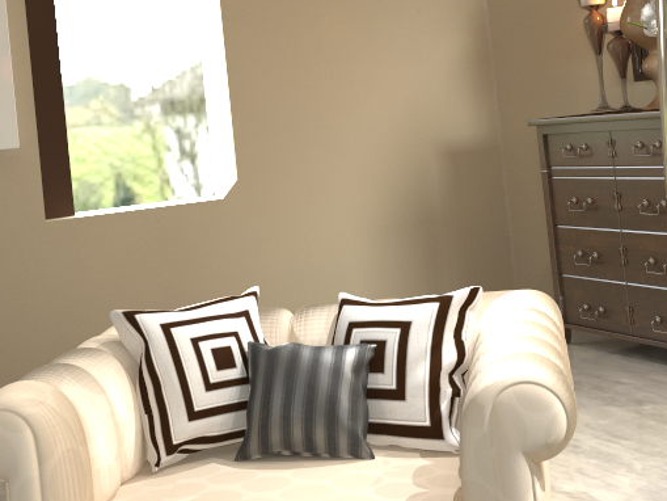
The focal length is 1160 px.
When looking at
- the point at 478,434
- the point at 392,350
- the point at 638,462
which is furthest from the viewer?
the point at 638,462

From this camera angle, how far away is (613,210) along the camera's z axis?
154 inches

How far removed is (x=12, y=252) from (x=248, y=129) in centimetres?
106

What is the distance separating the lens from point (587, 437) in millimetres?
3131

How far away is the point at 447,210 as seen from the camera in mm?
5125

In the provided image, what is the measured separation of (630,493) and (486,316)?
88cm

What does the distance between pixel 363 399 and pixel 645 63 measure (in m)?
2.44

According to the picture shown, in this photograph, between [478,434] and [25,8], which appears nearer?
[478,434]

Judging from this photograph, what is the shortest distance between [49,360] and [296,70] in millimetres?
1518

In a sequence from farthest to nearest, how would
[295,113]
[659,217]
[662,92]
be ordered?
1. [295,113]
2. [659,217]
3. [662,92]

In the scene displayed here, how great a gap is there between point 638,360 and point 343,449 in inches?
90.1

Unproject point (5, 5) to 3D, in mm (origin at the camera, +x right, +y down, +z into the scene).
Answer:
(-1217, -901, 4188)

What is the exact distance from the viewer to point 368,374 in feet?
6.30

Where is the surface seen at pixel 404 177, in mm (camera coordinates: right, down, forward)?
(305, -315, 5024)

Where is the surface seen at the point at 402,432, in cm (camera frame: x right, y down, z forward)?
(11, 28, 189)

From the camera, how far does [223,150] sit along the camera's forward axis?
15.7 ft

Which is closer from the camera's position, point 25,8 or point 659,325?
point 659,325

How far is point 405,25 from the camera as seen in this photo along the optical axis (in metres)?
4.98

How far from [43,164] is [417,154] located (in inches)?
63.0

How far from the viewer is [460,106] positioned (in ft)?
16.8

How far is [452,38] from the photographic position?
16.7ft

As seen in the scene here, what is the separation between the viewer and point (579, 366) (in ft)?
12.9
